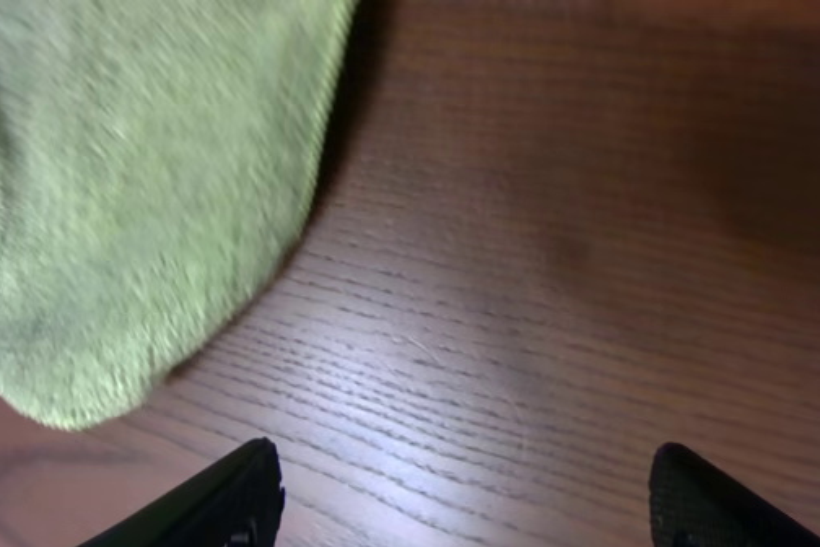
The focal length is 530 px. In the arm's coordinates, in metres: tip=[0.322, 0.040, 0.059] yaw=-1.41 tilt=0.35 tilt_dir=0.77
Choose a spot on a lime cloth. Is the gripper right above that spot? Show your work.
Lime cloth: at (137, 106)
Where the gripper would land: (509, 369)
Offset right in the picture: about -0.129 m
Offset up in the picture: about 0.085 m
Picture right, in the arm's axes = (cos(yaw), sin(yaw)) = (cos(-1.41), sin(-1.41)) = (0.160, -0.987)
Picture up, in the arm's axes = (-sin(yaw), cos(yaw)) = (0.987, 0.160)
Move = offset right * picture right + offset up * picture up = -0.129 * (0.160, -0.987) + 0.085 * (0.987, 0.160) = (0.063, 0.141) m
Goal = tip + move = (0.322, 0.040) + (0.063, 0.141) = (0.385, 0.181) m
Distance to move = sqrt(0.063^2 + 0.141^2) = 0.154 m
Lined up (within 0.02 m)? 0.154 >= 0.02, so no
